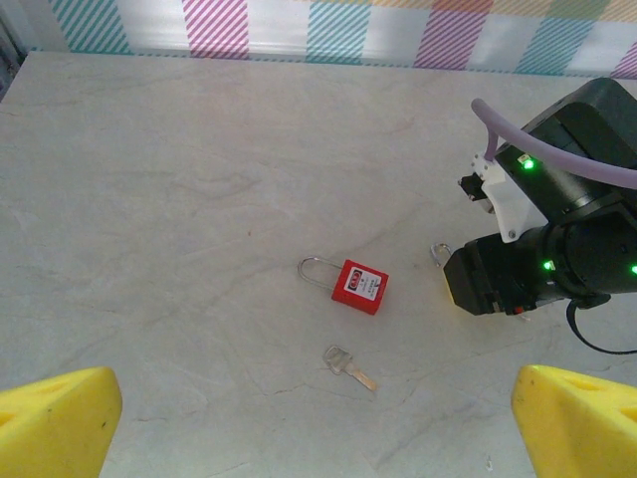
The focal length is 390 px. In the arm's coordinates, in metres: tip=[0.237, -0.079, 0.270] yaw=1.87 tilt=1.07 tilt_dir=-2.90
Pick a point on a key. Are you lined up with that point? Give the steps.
Key: pixel (350, 365)
Spot straight below the gripper: (276, 475)
Offset right in the picture ~ 0.062 m
Offset up in the picture ~ 0.086 m
Picture right, in the arm's axes = (cos(yaw), sin(yaw)) = (cos(1.87), sin(1.87)) = (-0.295, 0.956)
Picture up, in the arm's axes = (-sin(yaw), cos(yaw)) = (-0.956, -0.295)
Move = offset right * picture right + offset up * picture up = 0.062 * (-0.295, 0.956) + 0.086 * (-0.956, -0.295) = (-0.101, 0.034) m
Target = tip + move = (0.237, -0.079) + (-0.101, 0.034) = (0.136, -0.045) m
Distance to move = sqrt((-0.101)**2 + 0.034**2) = 0.107 m
Lined up (within 0.02 m)? 0.107 >= 0.02, so no
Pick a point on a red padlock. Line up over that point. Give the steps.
Red padlock: pixel (359, 286)
Spot straight below the gripper: (276, 475)
Offset right in the picture ~ 0.070 m
Offset up in the picture ~ 0.154 m
Picture right, in the arm's axes = (cos(yaw), sin(yaw)) = (cos(1.87), sin(1.87)) = (-0.295, 0.956)
Picture up, in the arm's axes = (-sin(yaw), cos(yaw)) = (-0.956, -0.295)
Move = offset right * picture right + offset up * picture up = 0.070 * (-0.295, 0.956) + 0.154 * (-0.956, -0.295) = (-0.168, 0.021) m
Target = tip + move = (0.237, -0.079) + (-0.168, 0.021) = (0.069, -0.058) m
Distance to move = sqrt((-0.168)**2 + 0.021**2) = 0.169 m
Lined up to begin with (within 0.02 m)? 0.169 >= 0.02, so no
